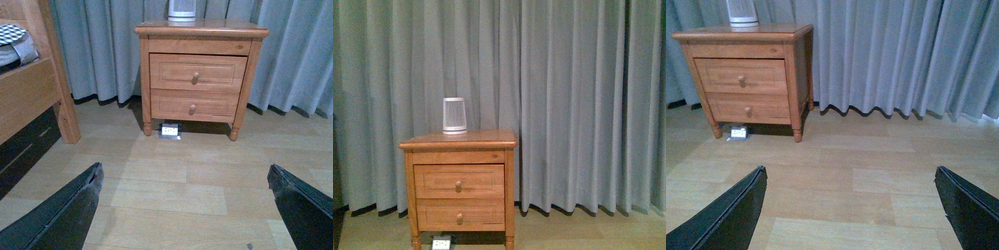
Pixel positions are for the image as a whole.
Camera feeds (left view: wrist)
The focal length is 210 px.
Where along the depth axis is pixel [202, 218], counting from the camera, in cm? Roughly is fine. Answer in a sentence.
Measured from the camera, pixel [202, 218] is 65 cm away.
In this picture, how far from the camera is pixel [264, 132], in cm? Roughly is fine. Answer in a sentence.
The distance from the camera to pixel [264, 132] is 108 cm.
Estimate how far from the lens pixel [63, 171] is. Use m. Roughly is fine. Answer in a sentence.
Pixel [63, 171] is at a depth of 0.81 m.
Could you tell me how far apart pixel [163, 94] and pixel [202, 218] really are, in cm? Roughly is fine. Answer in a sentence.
The real-world distance between pixel [163, 94] and pixel [202, 218] is approximately 50 cm.
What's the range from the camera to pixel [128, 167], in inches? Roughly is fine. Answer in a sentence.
Pixel [128, 167] is at a depth of 33 in.
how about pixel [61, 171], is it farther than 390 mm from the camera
yes
